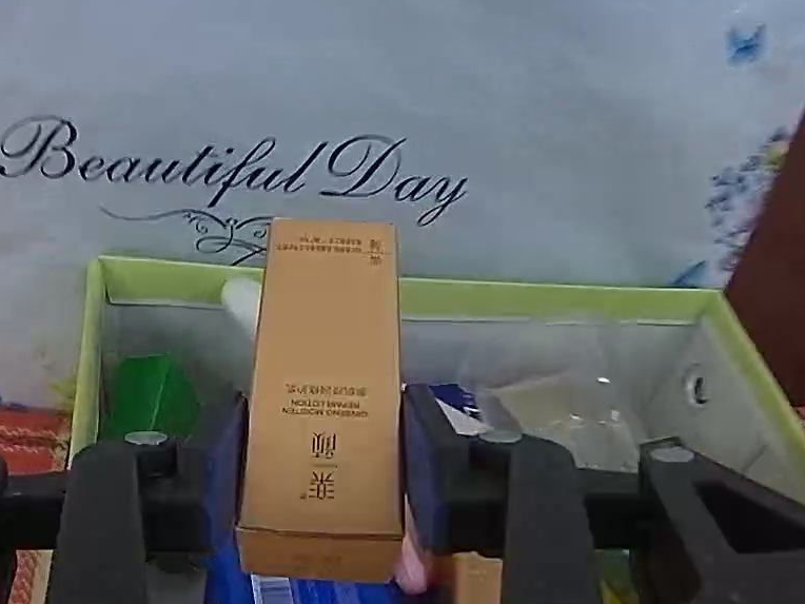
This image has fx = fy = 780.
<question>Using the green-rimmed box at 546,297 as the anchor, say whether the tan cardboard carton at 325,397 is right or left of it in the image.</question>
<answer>left</answer>
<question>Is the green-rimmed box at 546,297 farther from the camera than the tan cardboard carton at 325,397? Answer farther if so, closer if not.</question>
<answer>farther</answer>
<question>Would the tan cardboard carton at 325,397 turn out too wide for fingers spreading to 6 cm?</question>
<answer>no</answer>
